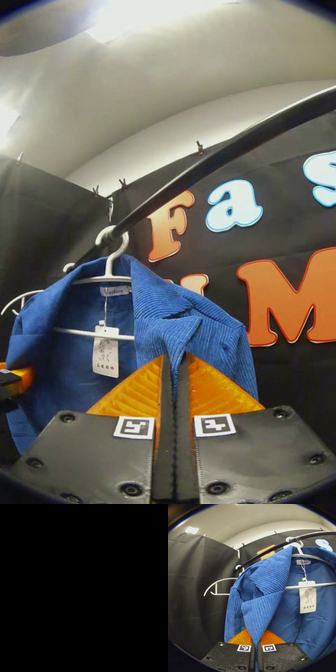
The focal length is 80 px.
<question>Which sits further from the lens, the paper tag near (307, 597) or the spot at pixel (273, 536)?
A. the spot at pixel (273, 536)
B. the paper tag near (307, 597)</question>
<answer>A.</answer>
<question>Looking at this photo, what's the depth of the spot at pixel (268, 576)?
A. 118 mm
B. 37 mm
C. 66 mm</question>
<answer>A.</answer>
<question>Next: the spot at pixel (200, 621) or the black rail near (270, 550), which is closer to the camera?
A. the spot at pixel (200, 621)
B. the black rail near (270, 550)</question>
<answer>B.</answer>
